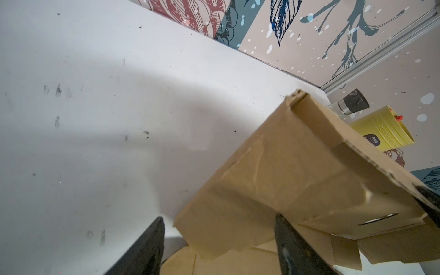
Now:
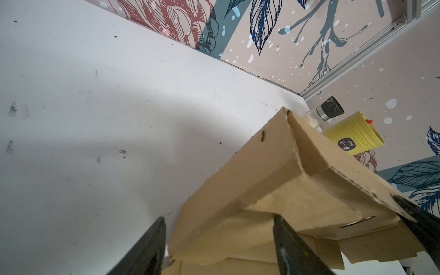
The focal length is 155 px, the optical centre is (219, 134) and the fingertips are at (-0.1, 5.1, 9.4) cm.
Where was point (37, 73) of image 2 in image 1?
[75, 59]
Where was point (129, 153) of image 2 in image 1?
[151, 135]
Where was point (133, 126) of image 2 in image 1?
[154, 111]
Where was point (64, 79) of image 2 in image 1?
[97, 65]
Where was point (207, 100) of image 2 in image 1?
[223, 90]
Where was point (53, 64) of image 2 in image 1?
[88, 52]
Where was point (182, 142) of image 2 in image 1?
[198, 128]
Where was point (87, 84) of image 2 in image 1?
[116, 71]
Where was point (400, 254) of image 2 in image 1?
[426, 254]
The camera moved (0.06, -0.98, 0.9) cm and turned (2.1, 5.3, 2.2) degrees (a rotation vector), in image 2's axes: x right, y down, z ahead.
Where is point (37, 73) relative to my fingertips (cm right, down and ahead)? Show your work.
Same point in image 1: (75, 59)
Lens distortion: small
Corrected for the turn = (75, 59) rotated by (-2.1, -5.3, -2.2) degrees = (46, 65)
Shift in x = 46 - 37 = 9 px, too small to triangulate
Estimated depth: about 17.1 cm
Right of the camera: about -20.2 cm
Down from the camera: about -6.3 cm
From the fingertips = (right, down, depth) - fingertips = (-20.2, -6.3, 17.1) - (-0.1, 5.1, 9.4) = (-20.1, -11.4, 7.7) cm
Between the fingers? no
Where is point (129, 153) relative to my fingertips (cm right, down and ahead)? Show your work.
Same point in image 1: (151, 135)
Lens distortion: small, but non-square pixels can throw off triangulation
Estimated depth: about 18.8 cm
Right of the camera = (x - centre x) * depth / focal length = (129 - 219) * 18.8 / 155 = -10.9 cm
Down from the camera = (y - centre y) * depth / focal length = (153 - 134) * 18.8 / 155 = 2.3 cm
From the fingertips = (right, down, depth) - fingertips = (-10.9, 2.3, 18.8) - (-0.1, 5.1, 9.4) = (-10.8, -2.8, 9.4) cm
Between the fingers? no
